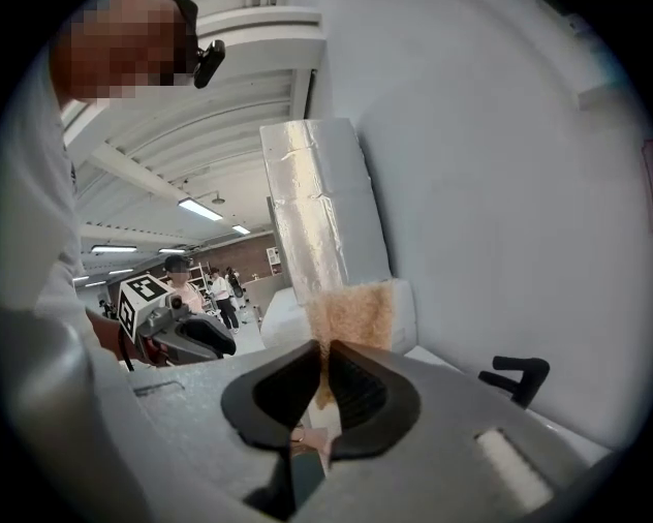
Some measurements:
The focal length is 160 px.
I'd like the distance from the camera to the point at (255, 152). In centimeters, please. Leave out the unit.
177.9

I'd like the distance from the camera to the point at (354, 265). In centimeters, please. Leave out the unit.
53.9

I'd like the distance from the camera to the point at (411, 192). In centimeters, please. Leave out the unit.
41.3

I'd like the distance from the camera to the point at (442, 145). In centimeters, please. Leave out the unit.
26.4

